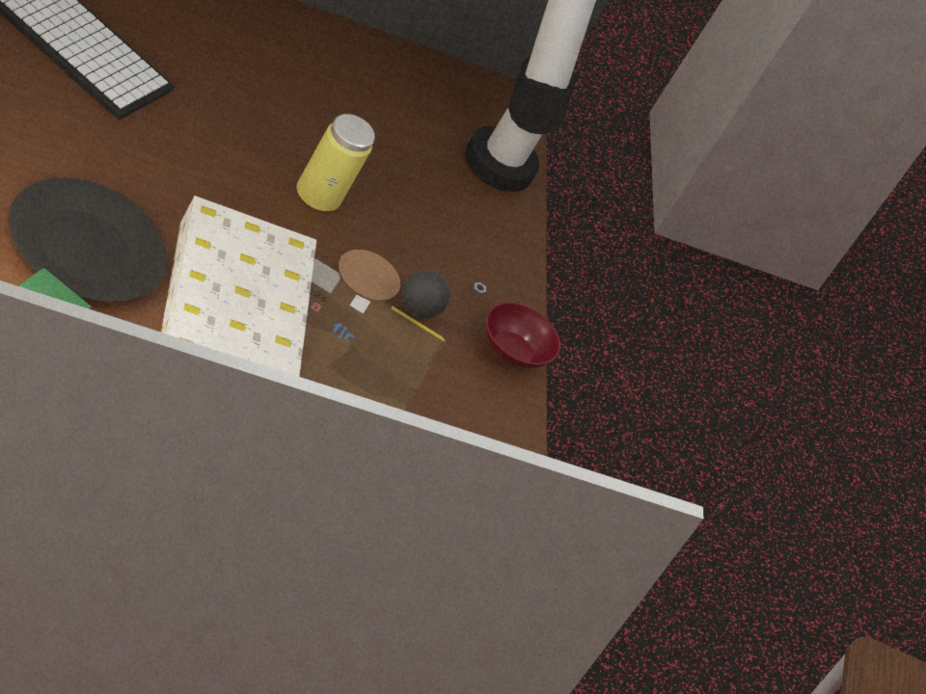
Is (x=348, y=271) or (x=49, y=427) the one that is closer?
(x=49, y=427)

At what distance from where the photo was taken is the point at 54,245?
13.786ft

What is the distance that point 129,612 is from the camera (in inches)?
153.13

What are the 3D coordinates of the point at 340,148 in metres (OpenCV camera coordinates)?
(-0.179, -0.291, 4.406)

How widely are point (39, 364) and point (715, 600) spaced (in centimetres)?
208.0

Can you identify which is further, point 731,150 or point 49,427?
point 731,150

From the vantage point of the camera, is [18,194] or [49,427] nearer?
[49,427]

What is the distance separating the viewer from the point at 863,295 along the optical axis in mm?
6154

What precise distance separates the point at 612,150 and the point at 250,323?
206.2cm

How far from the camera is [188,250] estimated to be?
422.7 cm

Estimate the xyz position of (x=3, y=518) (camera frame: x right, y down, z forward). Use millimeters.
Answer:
(-577, 215, 3764)

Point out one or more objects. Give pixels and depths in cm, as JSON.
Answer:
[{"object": "plate", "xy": [88, 238], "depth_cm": 423.9}, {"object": "bowl", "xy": [521, 335], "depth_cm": 449.3}]

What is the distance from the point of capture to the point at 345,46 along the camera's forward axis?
4.78m

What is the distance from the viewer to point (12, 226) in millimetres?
4169

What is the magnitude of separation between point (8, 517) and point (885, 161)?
2.57m

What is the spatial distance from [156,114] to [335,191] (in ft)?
0.96

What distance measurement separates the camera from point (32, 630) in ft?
12.86

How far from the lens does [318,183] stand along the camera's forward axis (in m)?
4.45
